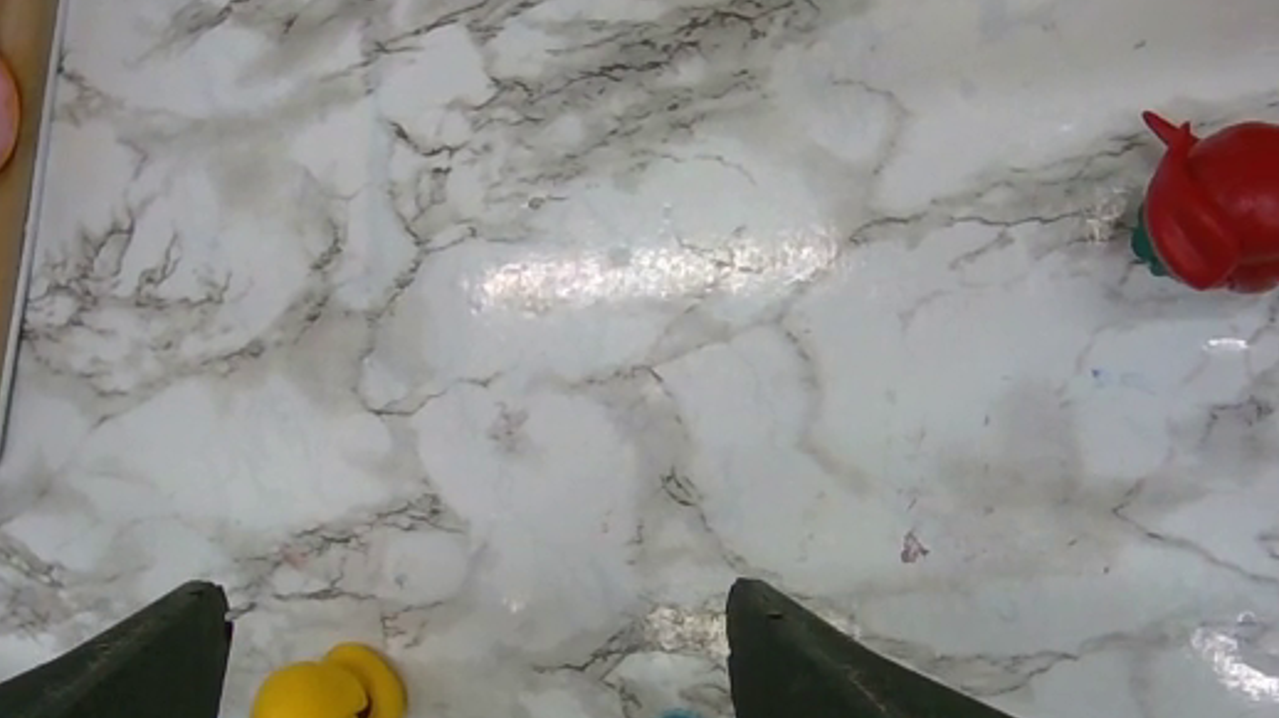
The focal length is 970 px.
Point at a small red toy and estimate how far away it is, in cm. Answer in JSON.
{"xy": [1216, 225], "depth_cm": 19.2}
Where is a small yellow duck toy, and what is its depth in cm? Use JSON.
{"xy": [339, 701], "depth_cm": 32.2}
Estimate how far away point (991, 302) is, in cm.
25.5
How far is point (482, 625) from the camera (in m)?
0.337
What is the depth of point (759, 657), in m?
0.128
